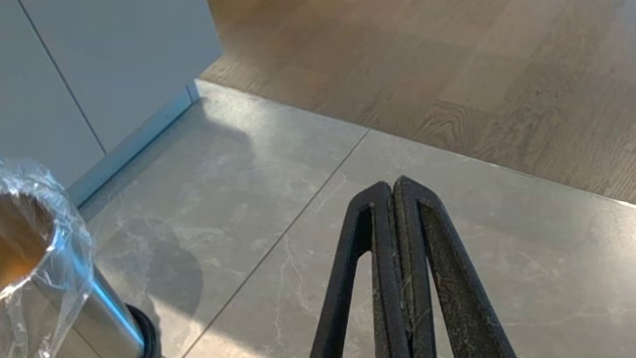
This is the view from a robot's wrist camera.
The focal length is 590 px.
Q: What's the depth of the trash bin at 14,294 in this frame? (in cm) Answer in a sentence.
A: The camera's distance to the trash bin at 14,294 comes out to 64.7 cm.
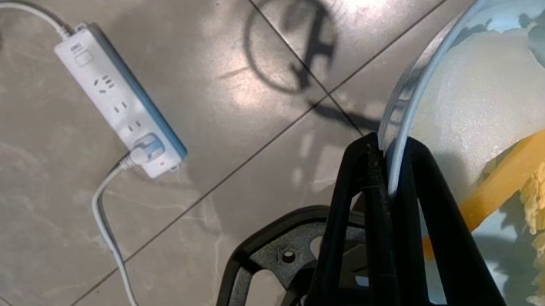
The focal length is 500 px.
Q: What's the depth of the white power strip at 119,101 in this frame? (in cm) Answer in a sentence.
A: The camera's distance to the white power strip at 119,101 comes out to 72.1 cm.
